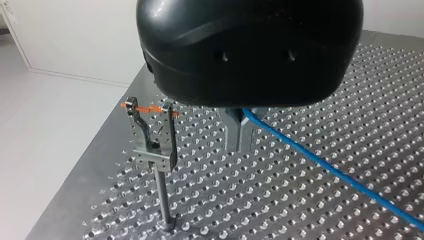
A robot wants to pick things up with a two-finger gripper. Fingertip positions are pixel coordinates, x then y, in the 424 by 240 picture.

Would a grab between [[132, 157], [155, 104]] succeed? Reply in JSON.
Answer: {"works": true}

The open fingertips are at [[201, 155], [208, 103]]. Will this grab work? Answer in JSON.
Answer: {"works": false, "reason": "misses"}

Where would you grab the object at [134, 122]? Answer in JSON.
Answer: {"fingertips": [[104, 125], [206, 144]]}

